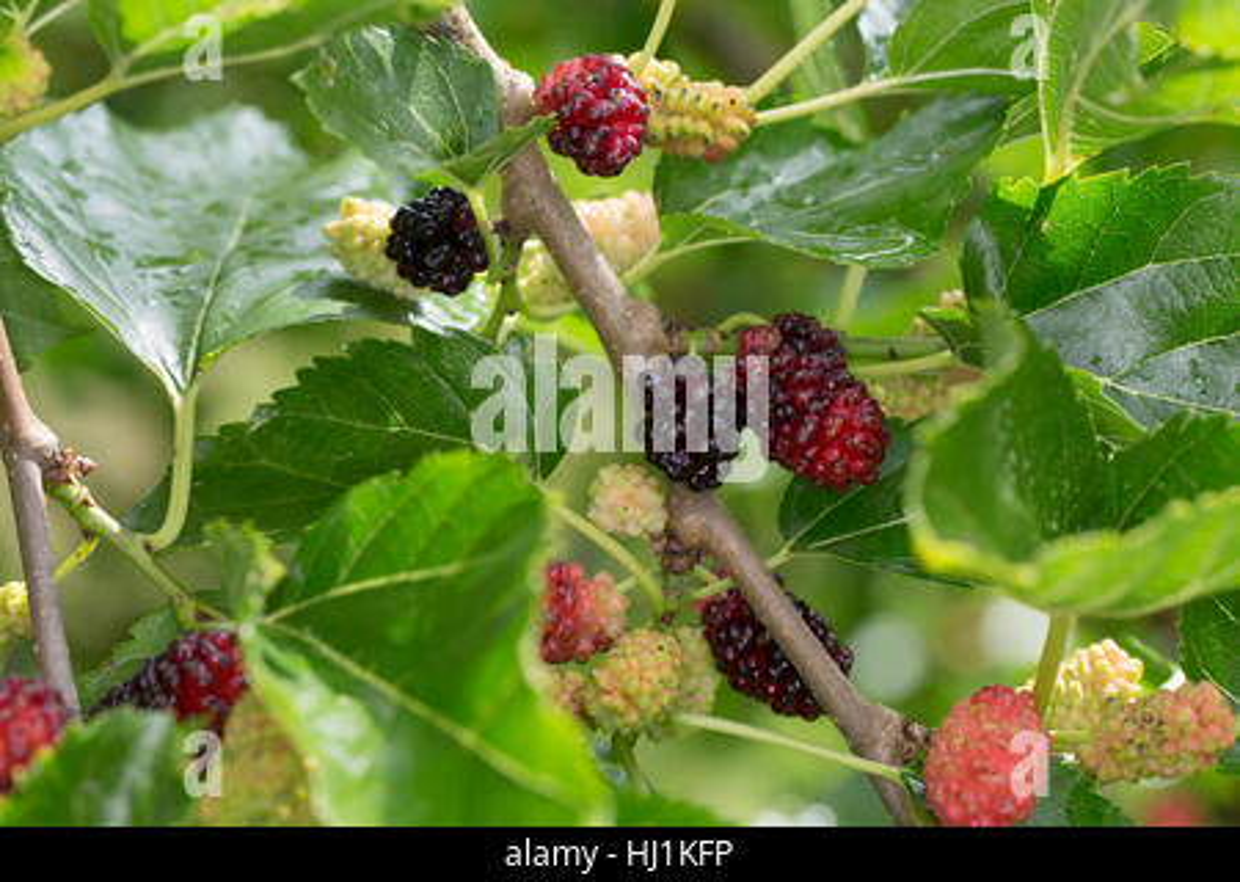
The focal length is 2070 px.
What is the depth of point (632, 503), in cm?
30.2
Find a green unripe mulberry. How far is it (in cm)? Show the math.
Pixel: (693, 114)
Edge pixels: (637, 78), (748, 139)
Size in pixels = √((748 − 637)² + (139 − 78)²) = 127 px
True size ≈ 1.9 cm
Distance = focal length × true size / size in pixels = 2070 × 1.9 / 127 = 31.0 cm
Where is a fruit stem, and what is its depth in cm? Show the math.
Pixel: (789, 745)
Edge pixels: (679, 715), (902, 775)
Size in pixels = √((902 − 679)² + (775 − 715)²) = 231 px
True size ≈ 3.2 cm
Distance = focal length × true size / size in pixels = 2070 × 3.2 / 231 = 28.7 cm
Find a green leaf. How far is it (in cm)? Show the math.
Pixel: (356, 428)
Edge pixels: (130, 516), (533, 362)
Size in pixels = √((533 − 130)² + (516 − 362)²) = 431 px
True size ≈ 6.4 cm
Distance = focal length × true size / size in pixels = 2070 × 6.4 / 431 = 30.7 cm
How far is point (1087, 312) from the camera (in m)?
0.306
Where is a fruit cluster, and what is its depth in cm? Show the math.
Pixel: (814, 403)
Edge pixels: (767, 326), (861, 483)
Size in pixels = √((861 − 767)² + (483 − 326)²) = 183 px
True size ≈ 2.6 cm
Distance = focal length × true size / size in pixels = 2070 × 2.6 / 183 = 29.4 cm
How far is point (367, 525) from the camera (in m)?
0.255
